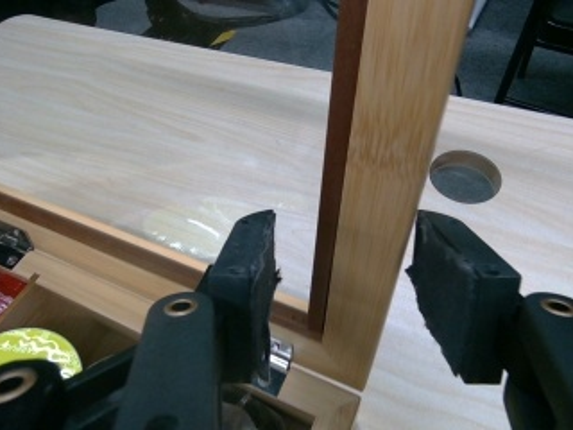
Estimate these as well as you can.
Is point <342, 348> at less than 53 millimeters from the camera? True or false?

False

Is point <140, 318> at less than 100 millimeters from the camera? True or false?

False

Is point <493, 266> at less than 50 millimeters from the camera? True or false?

False

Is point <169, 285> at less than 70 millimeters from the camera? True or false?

False

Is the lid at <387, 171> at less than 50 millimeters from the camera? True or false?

False

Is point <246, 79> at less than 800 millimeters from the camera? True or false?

True

